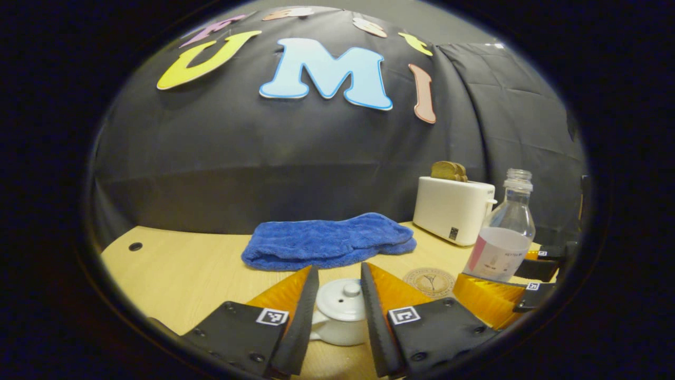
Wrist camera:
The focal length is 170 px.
Length of the straight line joining the teapot lid at (343, 299) and the point at (318, 155) (inches)? ~13.9 inches
I'd like the distance from the camera to the point at (207, 184). Report lengths in inches. ~12.7 inches
I need to know which of the point at (410, 291) and the teapot lid at (343, 299) is farther from the camera. the teapot lid at (343, 299)
